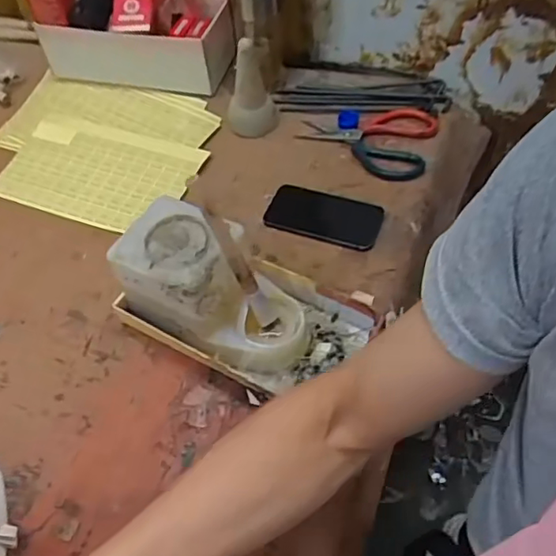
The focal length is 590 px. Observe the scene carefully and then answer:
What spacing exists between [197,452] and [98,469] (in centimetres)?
9.9

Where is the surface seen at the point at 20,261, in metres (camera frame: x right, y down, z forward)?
(-0.329, -0.021, 0.754)

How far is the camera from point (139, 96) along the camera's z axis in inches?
37.10

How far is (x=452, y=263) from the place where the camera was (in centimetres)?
34.4

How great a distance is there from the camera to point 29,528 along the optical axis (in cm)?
56.2

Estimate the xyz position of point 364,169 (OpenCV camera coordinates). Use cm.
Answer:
(12.1, -15.2, 82.9)

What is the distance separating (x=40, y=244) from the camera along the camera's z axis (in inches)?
30.24

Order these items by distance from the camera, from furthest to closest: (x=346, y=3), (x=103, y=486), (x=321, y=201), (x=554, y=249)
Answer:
1. (x=346, y=3)
2. (x=321, y=201)
3. (x=103, y=486)
4. (x=554, y=249)

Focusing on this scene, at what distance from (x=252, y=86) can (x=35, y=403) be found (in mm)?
506

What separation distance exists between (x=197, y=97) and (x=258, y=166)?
0.592ft

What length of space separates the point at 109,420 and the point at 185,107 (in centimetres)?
51.7

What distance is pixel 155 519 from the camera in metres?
0.415

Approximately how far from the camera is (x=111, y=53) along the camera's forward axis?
0.894 m

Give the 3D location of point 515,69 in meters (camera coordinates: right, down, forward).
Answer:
(0.357, -0.313, 0.889)

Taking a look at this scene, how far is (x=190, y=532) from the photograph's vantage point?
416mm

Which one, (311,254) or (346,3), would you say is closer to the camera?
(311,254)

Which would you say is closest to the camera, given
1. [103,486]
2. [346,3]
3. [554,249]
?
[554,249]

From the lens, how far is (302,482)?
1.420 feet

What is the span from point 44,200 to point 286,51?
0.448 meters

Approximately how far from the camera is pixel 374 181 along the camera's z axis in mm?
812

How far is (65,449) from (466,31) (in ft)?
2.552

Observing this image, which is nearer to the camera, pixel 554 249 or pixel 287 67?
pixel 554 249

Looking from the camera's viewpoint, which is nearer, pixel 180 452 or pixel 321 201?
pixel 180 452
